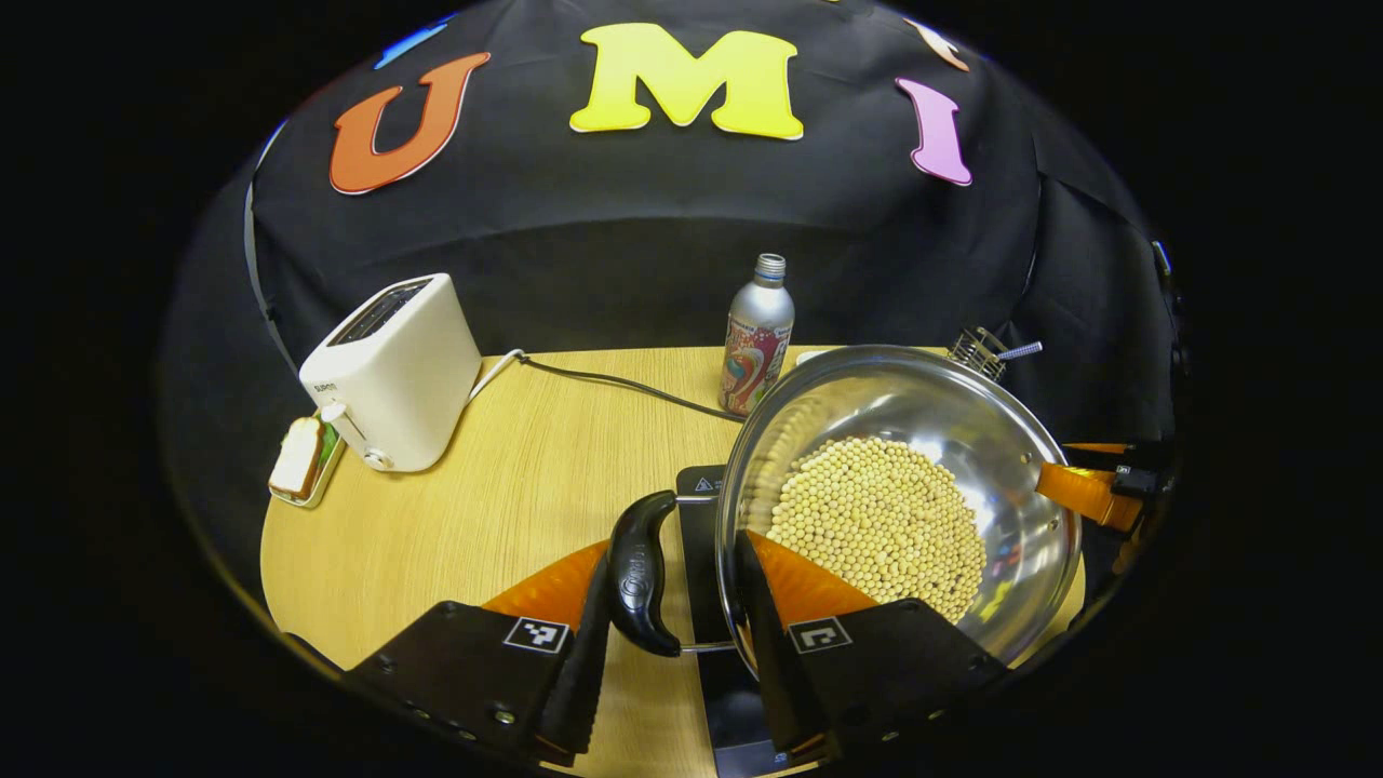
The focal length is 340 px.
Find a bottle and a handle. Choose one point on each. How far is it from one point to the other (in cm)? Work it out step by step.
Bottle: pixel (761, 309), depth ~ 26.9 cm
Handle: pixel (635, 552), depth ~ 11.2 cm
Offset across the image ~ 16.3 cm
Depth offset = 26.9 - 11.2 = 15.7 cm
Total distance = sqrt(offset across the image**2 + depth offset**2) = sqrt(16.3**2 + 15.7**2) = 22.6 cm
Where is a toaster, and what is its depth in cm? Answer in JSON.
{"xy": [391, 371], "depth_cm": 21.0}
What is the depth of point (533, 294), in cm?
46.5
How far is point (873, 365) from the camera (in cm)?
20.4
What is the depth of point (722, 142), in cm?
35.6
